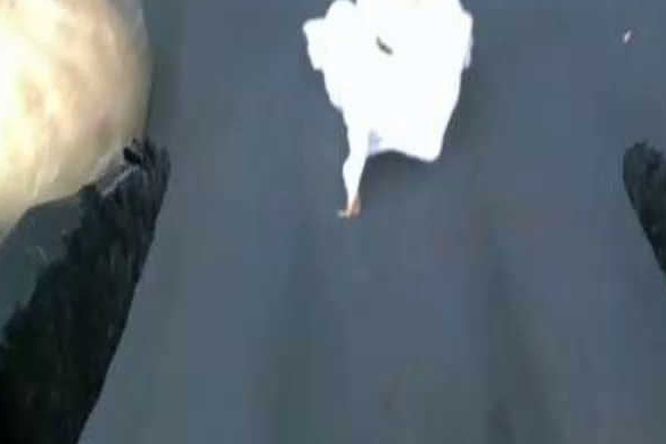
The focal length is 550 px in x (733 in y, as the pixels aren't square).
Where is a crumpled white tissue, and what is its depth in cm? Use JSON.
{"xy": [393, 66], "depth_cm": 18.3}
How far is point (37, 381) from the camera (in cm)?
7.4
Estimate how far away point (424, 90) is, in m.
0.178
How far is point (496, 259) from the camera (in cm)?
17.6
